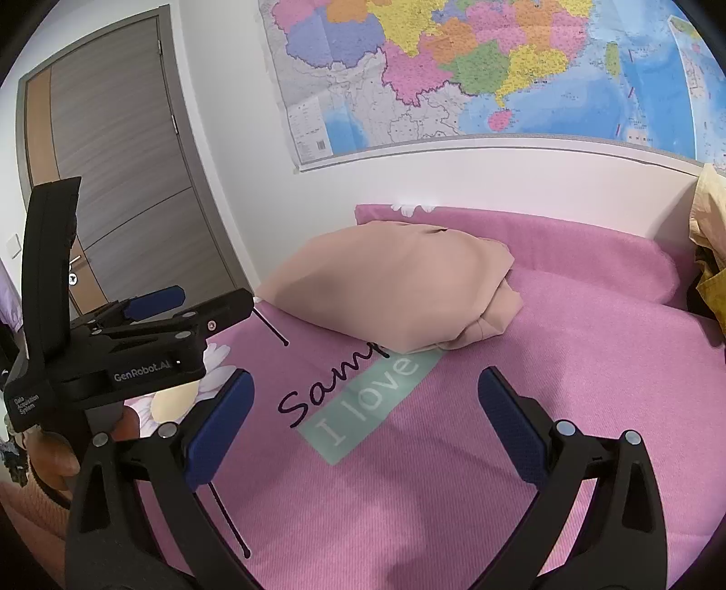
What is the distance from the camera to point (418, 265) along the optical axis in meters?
0.296

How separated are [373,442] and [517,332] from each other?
0.174 m

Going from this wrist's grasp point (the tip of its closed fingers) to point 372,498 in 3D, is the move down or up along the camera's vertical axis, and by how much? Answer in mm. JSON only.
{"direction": "down", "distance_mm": 106}

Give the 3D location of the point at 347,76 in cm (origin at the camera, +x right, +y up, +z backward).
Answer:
(-3.1, 39.8, -39.7)

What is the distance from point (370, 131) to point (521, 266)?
13.50 inches

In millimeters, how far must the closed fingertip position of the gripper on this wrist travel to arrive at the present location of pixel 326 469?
117

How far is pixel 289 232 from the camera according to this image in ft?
2.869

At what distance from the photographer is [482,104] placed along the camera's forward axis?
0.940 feet

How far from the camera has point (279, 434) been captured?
220 mm

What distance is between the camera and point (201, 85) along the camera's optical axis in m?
0.783

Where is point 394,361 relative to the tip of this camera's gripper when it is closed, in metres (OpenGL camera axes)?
(0.028, -0.029, -0.138)

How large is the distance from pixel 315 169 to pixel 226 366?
1.622 feet

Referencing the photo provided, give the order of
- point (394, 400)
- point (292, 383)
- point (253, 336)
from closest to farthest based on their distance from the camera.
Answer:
point (394, 400), point (292, 383), point (253, 336)

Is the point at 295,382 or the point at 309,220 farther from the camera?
the point at 309,220

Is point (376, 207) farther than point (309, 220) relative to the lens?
No

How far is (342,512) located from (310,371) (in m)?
0.155

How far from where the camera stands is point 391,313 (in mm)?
268

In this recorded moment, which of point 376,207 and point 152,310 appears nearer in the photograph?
point 152,310

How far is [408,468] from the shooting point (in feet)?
0.552

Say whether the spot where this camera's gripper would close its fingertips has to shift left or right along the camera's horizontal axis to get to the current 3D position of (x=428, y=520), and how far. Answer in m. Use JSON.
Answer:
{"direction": "right", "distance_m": 0.040}

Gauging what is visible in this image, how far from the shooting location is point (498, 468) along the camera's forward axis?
0.492ft

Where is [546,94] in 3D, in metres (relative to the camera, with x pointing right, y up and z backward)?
(0.219, 0.240, -0.216)

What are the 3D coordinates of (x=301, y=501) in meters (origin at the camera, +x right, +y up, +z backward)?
(-0.047, -0.155, -0.162)

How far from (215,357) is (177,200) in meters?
1.053

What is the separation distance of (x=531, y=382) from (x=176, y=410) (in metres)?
0.364

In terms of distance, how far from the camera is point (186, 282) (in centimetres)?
112.8

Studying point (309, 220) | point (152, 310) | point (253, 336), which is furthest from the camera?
point (309, 220)
